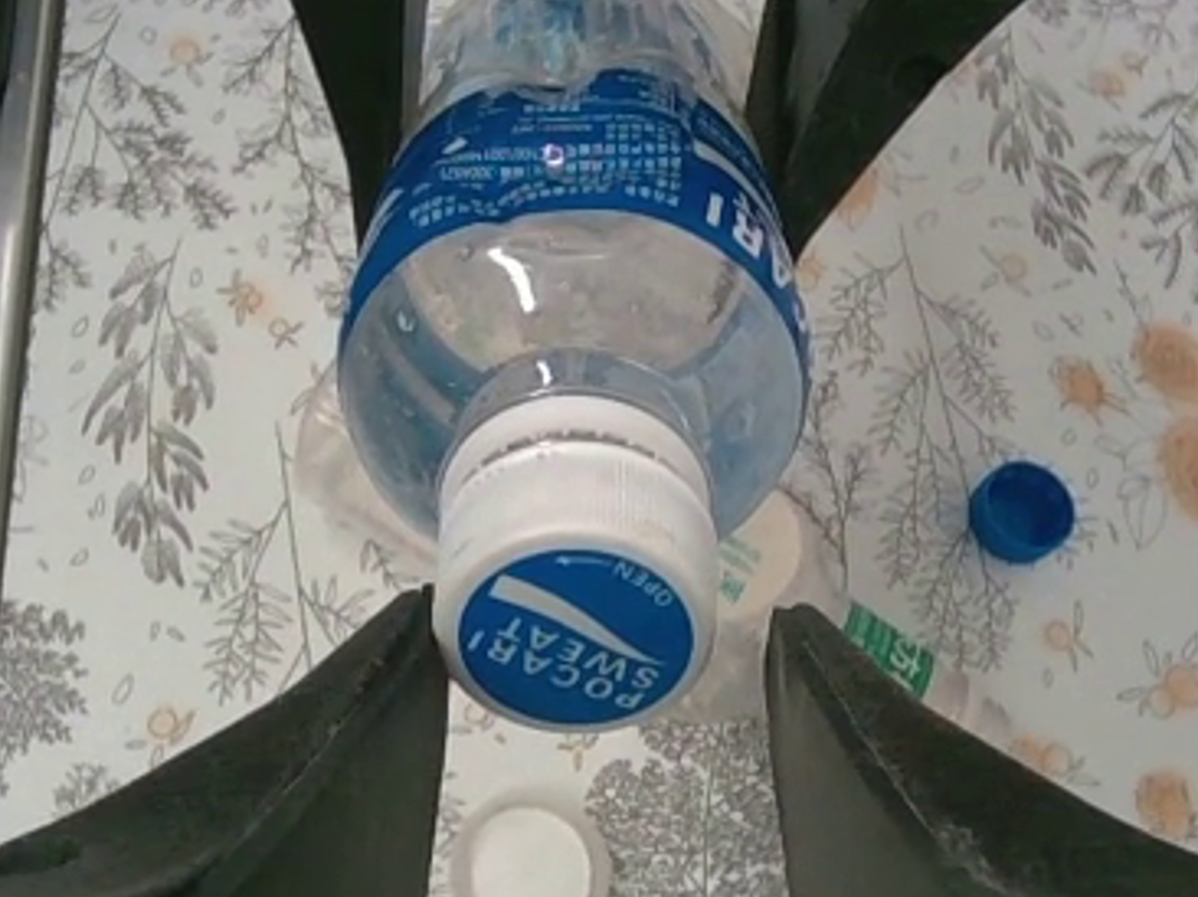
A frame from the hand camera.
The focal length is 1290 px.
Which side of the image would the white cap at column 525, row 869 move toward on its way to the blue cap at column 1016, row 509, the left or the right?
Right
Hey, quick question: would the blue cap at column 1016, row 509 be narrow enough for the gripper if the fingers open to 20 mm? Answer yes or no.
No
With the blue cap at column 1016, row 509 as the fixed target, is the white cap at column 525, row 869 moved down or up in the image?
Up
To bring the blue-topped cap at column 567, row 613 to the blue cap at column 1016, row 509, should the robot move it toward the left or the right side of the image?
Right
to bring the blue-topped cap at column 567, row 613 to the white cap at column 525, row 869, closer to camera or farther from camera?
Farther
